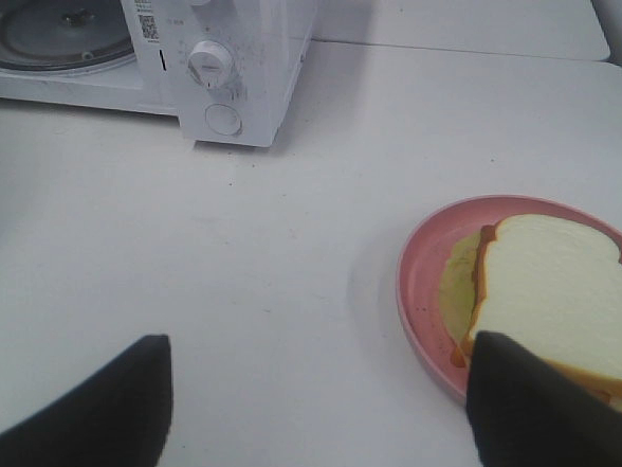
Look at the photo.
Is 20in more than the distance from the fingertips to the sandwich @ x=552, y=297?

Yep

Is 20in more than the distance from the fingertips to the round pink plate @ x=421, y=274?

Yep

